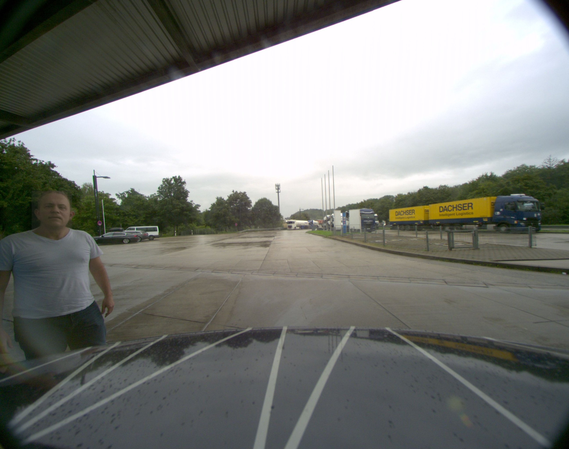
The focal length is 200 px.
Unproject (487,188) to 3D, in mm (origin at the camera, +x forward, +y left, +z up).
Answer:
(36934, -37263, 7099)

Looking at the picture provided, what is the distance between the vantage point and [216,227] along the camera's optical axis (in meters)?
56.1

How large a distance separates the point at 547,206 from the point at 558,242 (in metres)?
33.1

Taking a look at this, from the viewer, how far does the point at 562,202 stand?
3082cm

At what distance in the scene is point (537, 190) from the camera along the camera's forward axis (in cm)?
3340

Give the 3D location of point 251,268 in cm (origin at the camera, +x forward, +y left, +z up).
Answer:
(775, 132, -162)

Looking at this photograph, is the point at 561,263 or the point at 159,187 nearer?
the point at 561,263

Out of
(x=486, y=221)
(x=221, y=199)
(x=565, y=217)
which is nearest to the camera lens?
(x=486, y=221)

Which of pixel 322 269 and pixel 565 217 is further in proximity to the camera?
pixel 565 217

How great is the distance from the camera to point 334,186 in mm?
29039

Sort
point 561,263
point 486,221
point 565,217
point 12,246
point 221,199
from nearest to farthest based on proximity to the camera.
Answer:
1. point 12,246
2. point 561,263
3. point 486,221
4. point 565,217
5. point 221,199

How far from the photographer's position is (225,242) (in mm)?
20537

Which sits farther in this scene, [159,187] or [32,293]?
[159,187]

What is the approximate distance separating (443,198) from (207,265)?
57.0 metres

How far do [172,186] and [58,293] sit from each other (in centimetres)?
4684

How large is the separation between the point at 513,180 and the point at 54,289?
5487 centimetres

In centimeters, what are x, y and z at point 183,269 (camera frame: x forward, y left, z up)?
(787, 403, -170)

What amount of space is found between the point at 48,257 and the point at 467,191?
5463 centimetres

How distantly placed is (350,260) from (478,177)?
162ft

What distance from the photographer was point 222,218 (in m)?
53.9

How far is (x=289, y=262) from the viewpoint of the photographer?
28.8ft

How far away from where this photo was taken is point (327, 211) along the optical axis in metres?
34.2

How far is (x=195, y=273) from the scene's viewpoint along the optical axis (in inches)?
284
